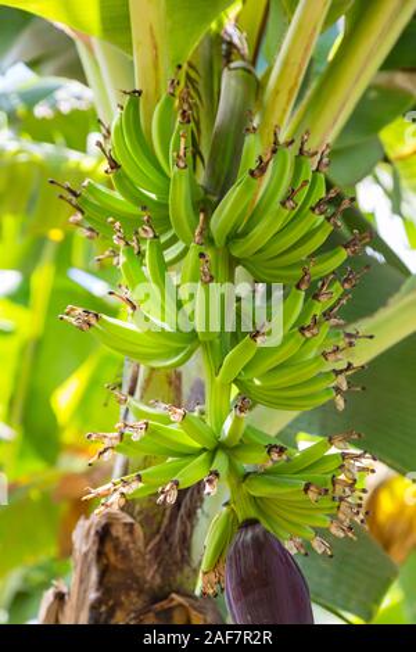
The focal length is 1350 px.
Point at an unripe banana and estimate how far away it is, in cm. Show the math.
Location: (182, 194)
Endpoints: (180, 132), (186, 243)
Size in the image = √((186 - 180)² + (243 - 132)²) = 111 px
Real size ≈ 13.7 cm
Depth = focal length × real size / size in the image = 1350 × 13.7 / 111 = 166.6 cm
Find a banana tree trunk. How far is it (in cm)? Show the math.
Location: (136, 551)
Endpoints: (117, 623), (178, 373)
Size in the image = √((178 - 117)² + (623 - 373)²) = 257 px
Real size ≈ 35.8 cm
Depth = focal length × real size / size in the image = 1350 × 35.8 / 257 = 188.1 cm
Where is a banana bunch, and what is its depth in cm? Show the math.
Location: (190, 312)
Endpoints: (182, 71), (290, 550)
Size in the image = √((290 - 182)² + (550 - 71)²) = 491 px
Real size ≈ 59.5 cm
Depth = focal length × real size / size in the image = 1350 × 59.5 / 491 = 163.6 cm
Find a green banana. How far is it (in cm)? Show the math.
Location: (265, 206)
Endpoints: (243, 257), (289, 149)
Size in the image = √((289 - 243)² + (257 - 149)²) = 117 px
Real size ≈ 14.6 cm
Depth = focal length × real size / size in the image = 1350 × 14.6 / 117 = 168.5 cm
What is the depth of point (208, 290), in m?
1.587
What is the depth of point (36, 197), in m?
2.802
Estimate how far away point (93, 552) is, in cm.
186.4
